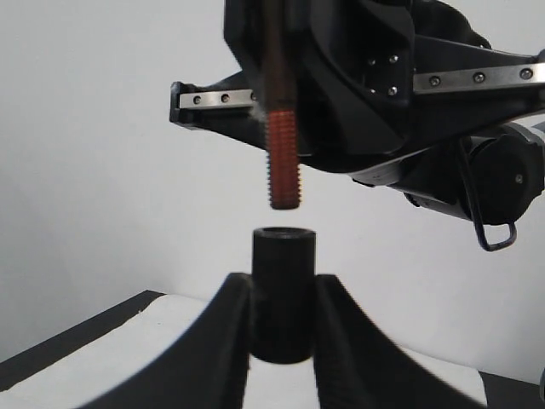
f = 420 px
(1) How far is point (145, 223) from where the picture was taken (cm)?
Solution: 85.3 cm
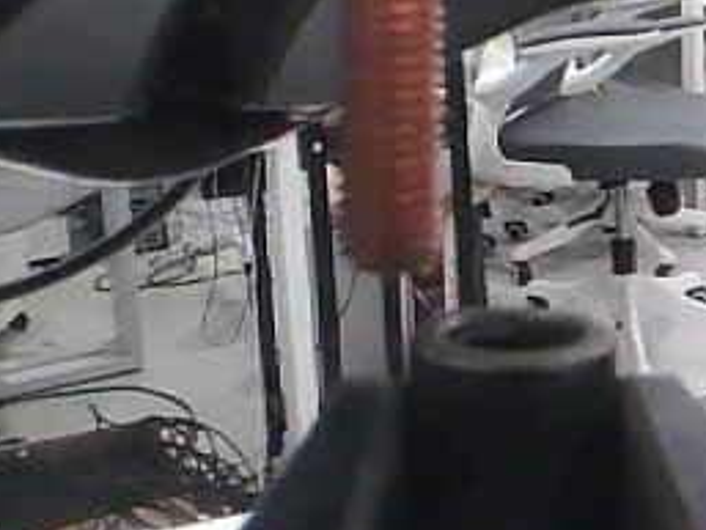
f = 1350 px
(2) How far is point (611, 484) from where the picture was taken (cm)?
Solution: 10.8 cm
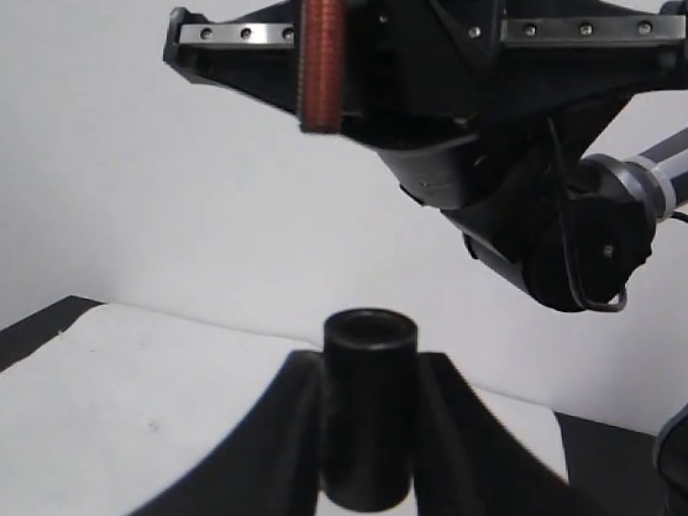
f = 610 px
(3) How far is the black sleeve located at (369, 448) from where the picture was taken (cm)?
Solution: 10.6 cm
